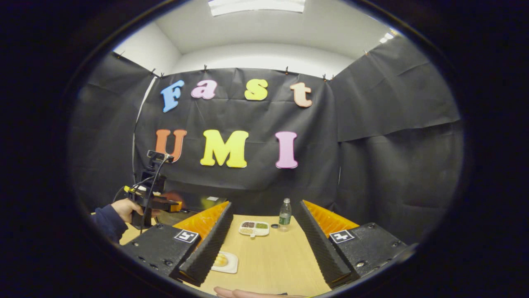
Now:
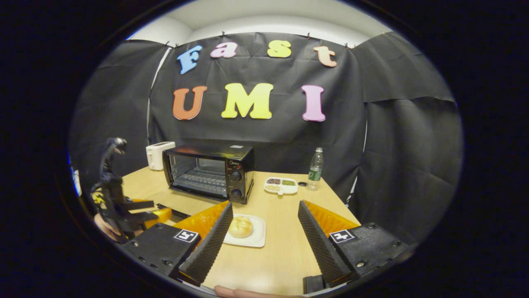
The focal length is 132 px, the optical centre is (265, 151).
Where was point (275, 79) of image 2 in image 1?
[251, 125]
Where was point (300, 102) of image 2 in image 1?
[274, 150]
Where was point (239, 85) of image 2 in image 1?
[216, 131]
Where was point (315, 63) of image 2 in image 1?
[290, 105]
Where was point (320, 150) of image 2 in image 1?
[287, 200]
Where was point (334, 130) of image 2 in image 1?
[308, 174]
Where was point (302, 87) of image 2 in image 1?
[276, 135]
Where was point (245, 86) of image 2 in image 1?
[222, 133]
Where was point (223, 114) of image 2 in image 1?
[202, 161]
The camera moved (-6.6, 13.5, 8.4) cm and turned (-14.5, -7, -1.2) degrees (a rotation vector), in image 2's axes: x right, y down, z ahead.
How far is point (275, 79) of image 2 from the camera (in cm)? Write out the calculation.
Match in image 1: (251, 125)
Lens distortion: too large to triangulate
Depth ≈ 84.8 cm
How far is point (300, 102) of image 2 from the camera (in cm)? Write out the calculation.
Match in image 1: (274, 150)
Lens distortion: too large to triangulate
Depth ≈ 86.2 cm
